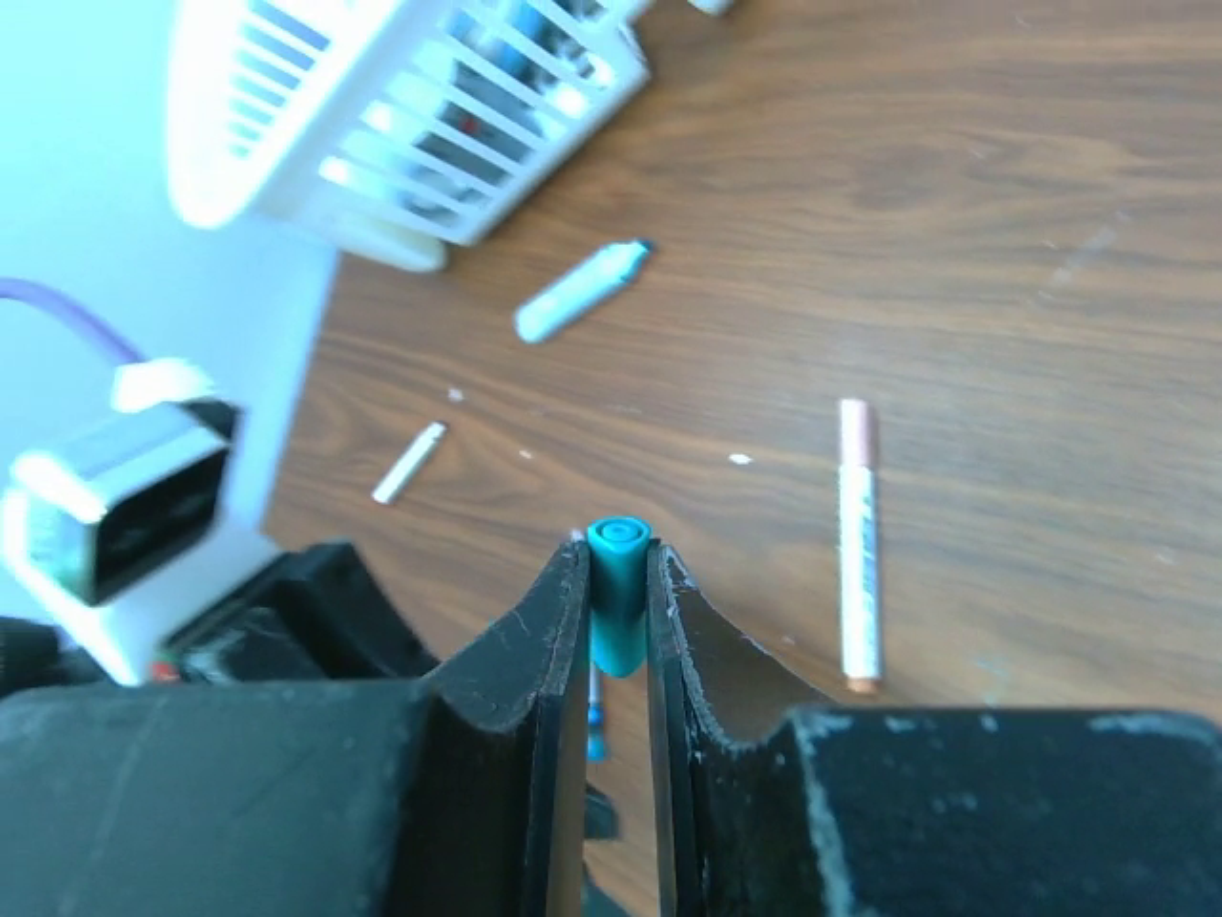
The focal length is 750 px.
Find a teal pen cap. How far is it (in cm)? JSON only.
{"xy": [617, 574], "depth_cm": 13.9}
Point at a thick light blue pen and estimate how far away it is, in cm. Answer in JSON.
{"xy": [579, 291], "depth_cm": 43.6}
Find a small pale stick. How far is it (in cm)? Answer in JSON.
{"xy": [409, 461], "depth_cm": 52.4}
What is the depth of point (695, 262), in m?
0.404
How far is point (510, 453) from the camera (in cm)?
47.0
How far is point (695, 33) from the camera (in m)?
0.431
